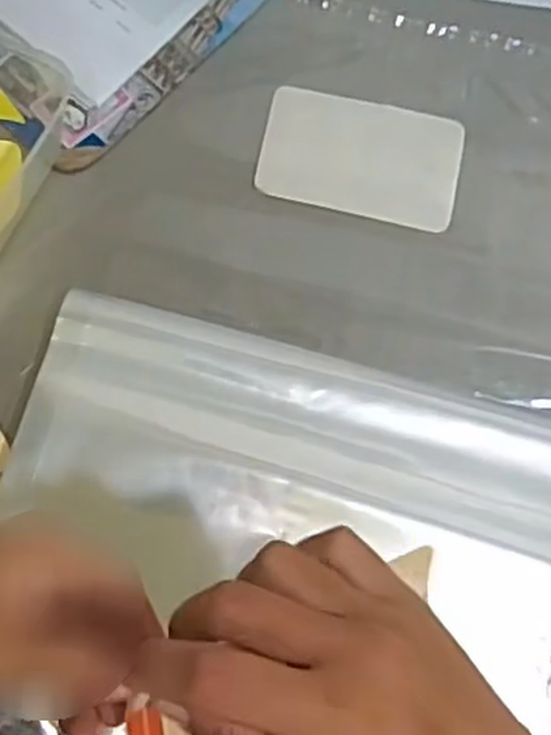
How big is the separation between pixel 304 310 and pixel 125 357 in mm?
122

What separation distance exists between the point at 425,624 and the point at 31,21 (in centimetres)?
47.0

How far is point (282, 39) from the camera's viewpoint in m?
0.59

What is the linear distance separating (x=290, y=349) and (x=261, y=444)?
6.7 cm

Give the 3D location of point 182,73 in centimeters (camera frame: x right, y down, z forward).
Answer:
(-6.5, -20.0, 56.9)

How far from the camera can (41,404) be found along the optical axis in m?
0.47

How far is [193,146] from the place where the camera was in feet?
1.83

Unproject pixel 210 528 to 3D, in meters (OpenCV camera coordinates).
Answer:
(-0.038, 0.091, 0.470)

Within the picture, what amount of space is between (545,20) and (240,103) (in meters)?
0.23

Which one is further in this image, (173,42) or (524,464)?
(173,42)

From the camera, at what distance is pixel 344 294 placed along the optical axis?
54.8cm

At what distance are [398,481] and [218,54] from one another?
31.2cm

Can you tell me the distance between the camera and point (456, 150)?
0.58 m

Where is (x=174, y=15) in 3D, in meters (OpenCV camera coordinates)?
(-0.071, -0.242, 0.573)

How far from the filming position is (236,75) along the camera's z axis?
22.72 inches

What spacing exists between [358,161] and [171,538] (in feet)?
0.92

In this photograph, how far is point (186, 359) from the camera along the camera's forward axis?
1.633 ft

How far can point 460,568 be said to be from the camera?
48.6 centimetres

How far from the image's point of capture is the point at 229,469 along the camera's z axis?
18.93 inches
